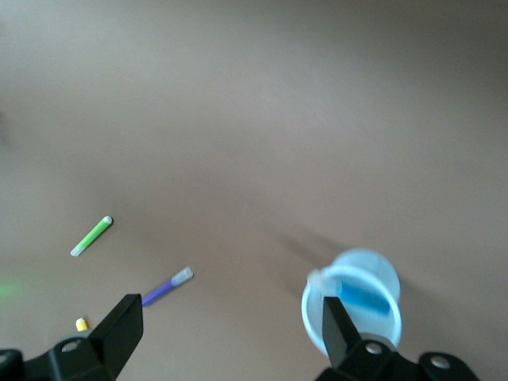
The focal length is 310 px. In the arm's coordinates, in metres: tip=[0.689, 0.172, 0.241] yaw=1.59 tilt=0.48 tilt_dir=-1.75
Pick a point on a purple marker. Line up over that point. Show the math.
Purple marker: at (186, 274)
Going straight down, the gripper lands at: (333, 234)
Error right in the image ≈ -0.227 m
Error up in the image ≈ -0.075 m
Image right, in the arm's axes = (cos(yaw), sin(yaw)) = (cos(1.59), sin(1.59)) = (-0.019, 1.000)
Image up, in the arm's axes = (-sin(yaw), cos(yaw)) = (-1.000, -0.019)
Move = error right · image right + error up · image up = -0.227 · (-0.019, 1.000) + (-0.075) · (-1.000, -0.019) = (0.079, -0.226) m
Goal = tip + move = (0.689, 0.172) + (0.079, -0.226) = (0.768, -0.054) m
Distance to move = √(0.079² + (-0.226)²) = 0.239 m
Lined up to begin with (within 0.02 m)? 0.239 ≥ 0.02, so no
